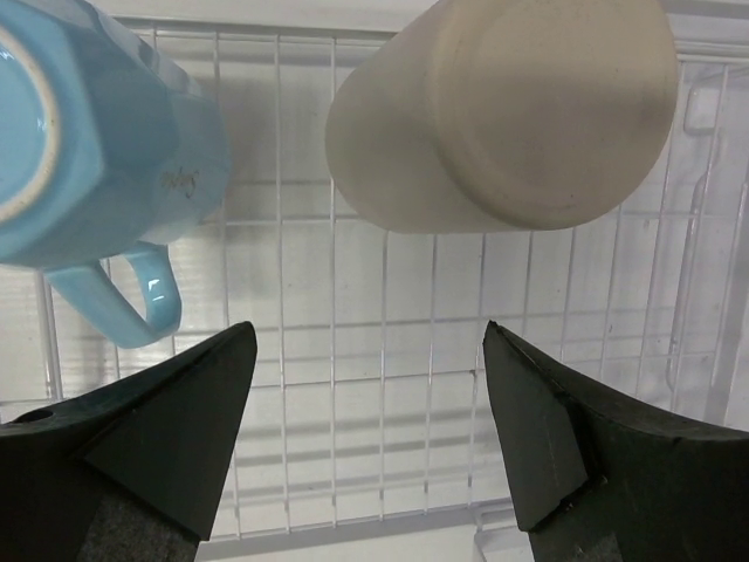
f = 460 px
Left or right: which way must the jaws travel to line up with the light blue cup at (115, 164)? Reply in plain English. Relative to the end effector, the light blue cup at (115, 164) falls on the left.
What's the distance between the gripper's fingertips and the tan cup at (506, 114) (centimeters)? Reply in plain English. The distance separating the tan cup at (506, 114) from the fingertips is 8.1 cm.
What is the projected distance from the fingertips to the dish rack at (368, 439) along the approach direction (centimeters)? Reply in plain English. The approach-axis offset between the TCP and the dish rack is 3.0 cm.
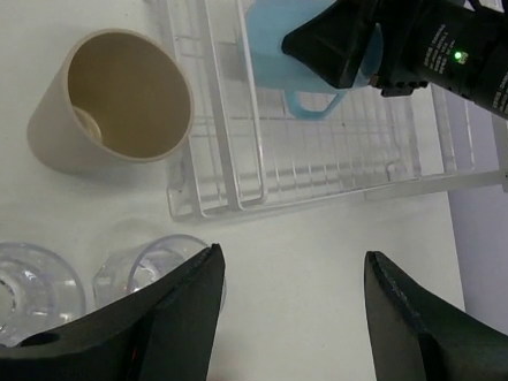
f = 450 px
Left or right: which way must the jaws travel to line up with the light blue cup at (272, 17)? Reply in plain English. Relative to the end effector, the light blue cup at (272, 17) falls on the left.
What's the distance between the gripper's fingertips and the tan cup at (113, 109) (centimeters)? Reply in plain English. The distance separating the tan cup at (113, 109) from the fingertips is 28.7 cm.
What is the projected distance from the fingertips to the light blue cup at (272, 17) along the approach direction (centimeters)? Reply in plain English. The approach-axis offset between the TCP and the light blue cup at (272, 17) is 28.5 cm.
